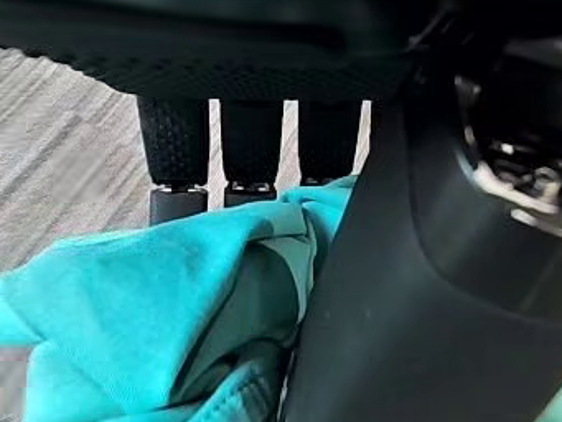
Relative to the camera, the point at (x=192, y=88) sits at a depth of 7.9 cm.
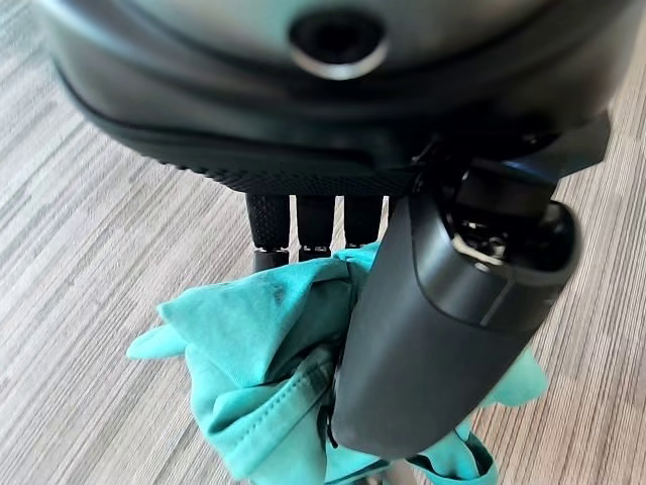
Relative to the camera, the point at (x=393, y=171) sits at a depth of 6.2 cm.
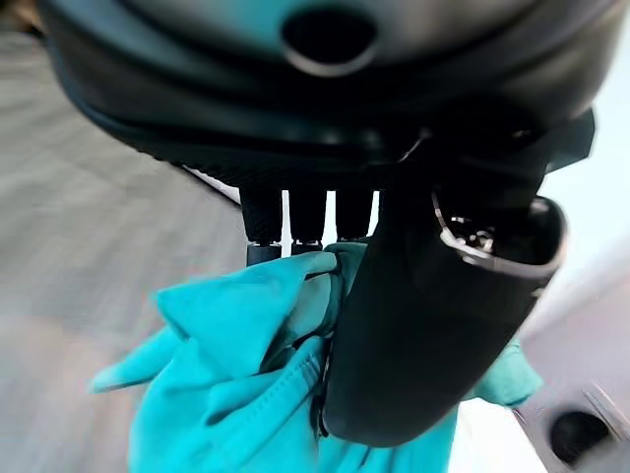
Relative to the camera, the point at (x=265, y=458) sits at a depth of 9.3 cm.
